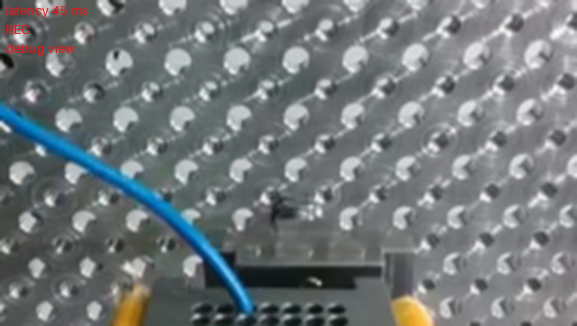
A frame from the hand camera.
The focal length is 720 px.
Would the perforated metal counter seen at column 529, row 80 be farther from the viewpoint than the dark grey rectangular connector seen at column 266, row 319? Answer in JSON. {"answer": true}
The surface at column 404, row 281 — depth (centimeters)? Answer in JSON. {"answer_cm": 28.0}
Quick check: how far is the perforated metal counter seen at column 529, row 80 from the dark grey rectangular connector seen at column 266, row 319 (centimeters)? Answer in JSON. {"answer_cm": 16.9}
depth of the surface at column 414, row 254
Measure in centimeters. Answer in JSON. {"answer_cm": 27.7}
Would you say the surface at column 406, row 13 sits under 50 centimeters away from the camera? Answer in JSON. {"answer": true}
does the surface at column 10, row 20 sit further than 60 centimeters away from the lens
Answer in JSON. {"answer": false}
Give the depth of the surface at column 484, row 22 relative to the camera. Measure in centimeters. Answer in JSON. {"answer_cm": 24.4}
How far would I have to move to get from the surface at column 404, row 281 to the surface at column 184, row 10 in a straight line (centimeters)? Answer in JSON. {"answer_cm": 13.0}
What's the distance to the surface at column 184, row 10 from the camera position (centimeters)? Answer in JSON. {"answer_cm": 24.1}
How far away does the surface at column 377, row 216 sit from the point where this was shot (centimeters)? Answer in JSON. {"answer_cm": 27.1}
